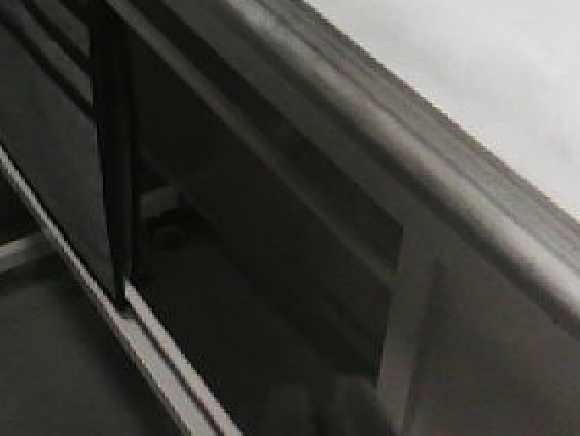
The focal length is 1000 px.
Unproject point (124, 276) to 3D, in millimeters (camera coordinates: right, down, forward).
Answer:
(-126, 44, 775)

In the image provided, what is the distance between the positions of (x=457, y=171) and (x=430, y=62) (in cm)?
4.0

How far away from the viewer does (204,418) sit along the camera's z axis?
2.437 ft

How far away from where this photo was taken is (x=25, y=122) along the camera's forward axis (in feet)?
2.73

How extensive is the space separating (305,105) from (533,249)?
4.37 inches

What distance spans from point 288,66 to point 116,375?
1.05 metres

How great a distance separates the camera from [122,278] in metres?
0.78

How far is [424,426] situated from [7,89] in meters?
0.53

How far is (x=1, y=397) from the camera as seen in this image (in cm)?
130.9

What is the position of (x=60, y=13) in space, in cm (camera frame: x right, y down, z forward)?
(-14.9, -13.3, 65.8)

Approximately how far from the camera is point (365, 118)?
0.32 metres

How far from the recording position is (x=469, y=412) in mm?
419

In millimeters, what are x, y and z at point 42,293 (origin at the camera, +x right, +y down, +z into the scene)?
(-348, 105, 1436)

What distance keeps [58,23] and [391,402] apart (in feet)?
1.15

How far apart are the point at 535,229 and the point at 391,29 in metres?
0.09

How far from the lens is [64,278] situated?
1.46m

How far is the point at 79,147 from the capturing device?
2.373 ft

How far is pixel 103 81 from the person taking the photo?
2.094 ft
